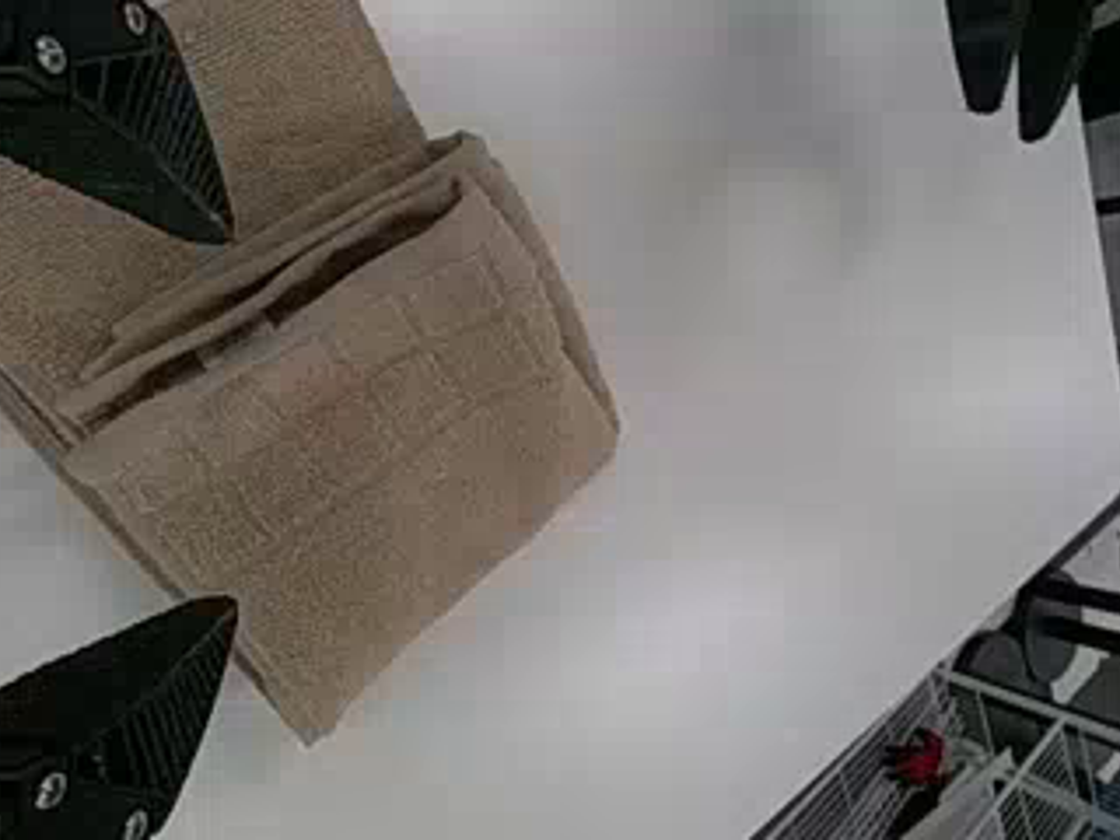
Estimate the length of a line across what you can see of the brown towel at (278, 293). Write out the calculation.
True span ≈ 17.9 cm
Opposite edges: (71, 481), (448, 141)
Apparent span = sqrt((448 - 71)^2 + (481 - 141)^2) = 508 px
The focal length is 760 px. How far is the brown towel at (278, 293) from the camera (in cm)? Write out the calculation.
Depth = focal length * true span / apparent span = 760 * 17.9 / 508 = 26.8 cm
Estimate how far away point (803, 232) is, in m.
0.436
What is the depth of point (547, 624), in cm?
36.3
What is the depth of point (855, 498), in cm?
47.0
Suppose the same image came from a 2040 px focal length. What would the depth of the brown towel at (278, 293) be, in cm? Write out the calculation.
Depth = focal length * true span / apparent span = 2040 * 17.9 / 508 = 71.9 cm
